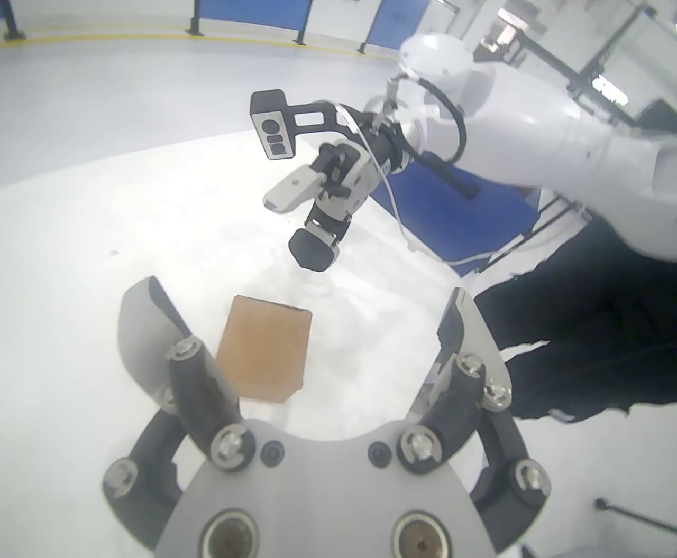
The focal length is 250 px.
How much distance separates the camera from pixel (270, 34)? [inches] Maybe 109.3in.
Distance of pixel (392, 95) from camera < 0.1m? no
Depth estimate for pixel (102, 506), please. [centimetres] It's roughly 19.2cm from the lens.
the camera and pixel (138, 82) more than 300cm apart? no
